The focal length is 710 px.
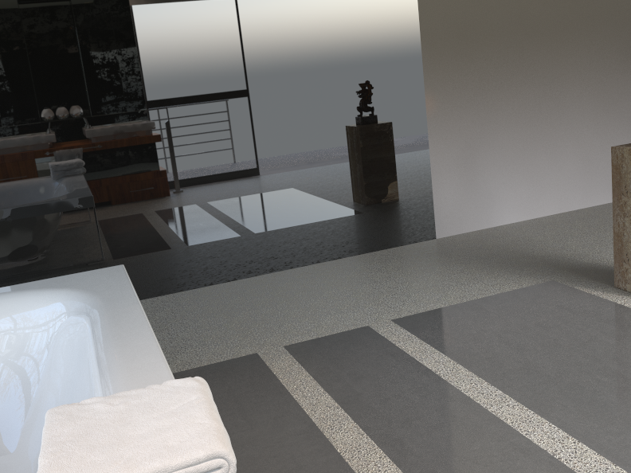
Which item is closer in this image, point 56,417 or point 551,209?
point 56,417

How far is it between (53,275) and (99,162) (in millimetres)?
689

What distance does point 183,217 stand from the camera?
13.7ft

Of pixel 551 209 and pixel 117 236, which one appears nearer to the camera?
pixel 117 236

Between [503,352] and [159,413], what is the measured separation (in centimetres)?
192

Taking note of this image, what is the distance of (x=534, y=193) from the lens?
5011 millimetres

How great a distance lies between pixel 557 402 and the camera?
2419 millimetres

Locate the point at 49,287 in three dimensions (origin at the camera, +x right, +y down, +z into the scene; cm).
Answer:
(-101, 19, 270)

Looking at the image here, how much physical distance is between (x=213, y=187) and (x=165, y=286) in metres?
0.65

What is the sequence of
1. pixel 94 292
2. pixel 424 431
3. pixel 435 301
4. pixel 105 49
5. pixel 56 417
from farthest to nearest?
1. pixel 105 49
2. pixel 435 301
3. pixel 94 292
4. pixel 424 431
5. pixel 56 417

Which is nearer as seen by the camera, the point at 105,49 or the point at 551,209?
the point at 105,49

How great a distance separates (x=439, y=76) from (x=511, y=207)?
1084 mm

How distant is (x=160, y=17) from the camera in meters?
3.93

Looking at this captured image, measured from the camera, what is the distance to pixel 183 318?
3761mm

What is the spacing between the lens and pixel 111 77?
3.90 meters

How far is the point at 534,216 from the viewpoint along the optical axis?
16.5 ft

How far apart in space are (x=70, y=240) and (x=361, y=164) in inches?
71.3

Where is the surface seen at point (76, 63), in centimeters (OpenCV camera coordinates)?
(-129, -94, 383)

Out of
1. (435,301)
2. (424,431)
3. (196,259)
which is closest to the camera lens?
(424,431)

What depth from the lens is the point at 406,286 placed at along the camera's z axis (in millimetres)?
3856

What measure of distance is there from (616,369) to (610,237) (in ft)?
6.33

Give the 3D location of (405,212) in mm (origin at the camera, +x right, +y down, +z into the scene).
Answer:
(594, -161, 4675)

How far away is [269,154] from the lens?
4286mm
